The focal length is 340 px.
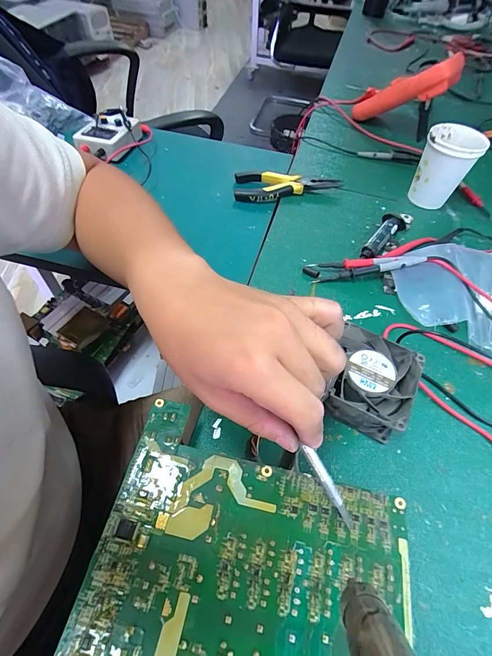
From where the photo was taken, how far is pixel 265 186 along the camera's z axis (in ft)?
1.618

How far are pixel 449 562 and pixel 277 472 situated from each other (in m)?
0.146

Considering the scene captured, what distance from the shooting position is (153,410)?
0.879ft

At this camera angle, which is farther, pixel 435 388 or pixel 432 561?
pixel 435 388

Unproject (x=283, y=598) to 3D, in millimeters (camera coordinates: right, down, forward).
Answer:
(23, 164, 204)

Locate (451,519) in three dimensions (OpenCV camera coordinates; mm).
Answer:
(162, 151, 266)

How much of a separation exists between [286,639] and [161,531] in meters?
0.095

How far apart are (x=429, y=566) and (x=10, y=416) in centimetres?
34.5

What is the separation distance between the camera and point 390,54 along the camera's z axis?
2.965 ft

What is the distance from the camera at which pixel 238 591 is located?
8.10 inches

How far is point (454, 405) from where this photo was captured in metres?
0.320

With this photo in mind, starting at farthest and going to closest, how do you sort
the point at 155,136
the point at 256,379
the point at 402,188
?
1. the point at 155,136
2. the point at 402,188
3. the point at 256,379

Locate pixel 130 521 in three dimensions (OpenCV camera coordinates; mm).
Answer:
(-76, 128, 224)

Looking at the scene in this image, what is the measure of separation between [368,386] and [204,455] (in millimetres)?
147

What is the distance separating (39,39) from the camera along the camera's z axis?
888 mm

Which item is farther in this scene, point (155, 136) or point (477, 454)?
point (155, 136)

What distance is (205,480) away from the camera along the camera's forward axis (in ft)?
0.789

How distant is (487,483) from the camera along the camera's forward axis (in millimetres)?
281

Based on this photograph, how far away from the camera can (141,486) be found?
0.236m

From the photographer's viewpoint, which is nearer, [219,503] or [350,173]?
[219,503]

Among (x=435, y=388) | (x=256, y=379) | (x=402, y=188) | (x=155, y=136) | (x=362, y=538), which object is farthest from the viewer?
(x=155, y=136)

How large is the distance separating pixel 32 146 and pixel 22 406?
215mm

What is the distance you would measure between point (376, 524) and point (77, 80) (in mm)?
1300
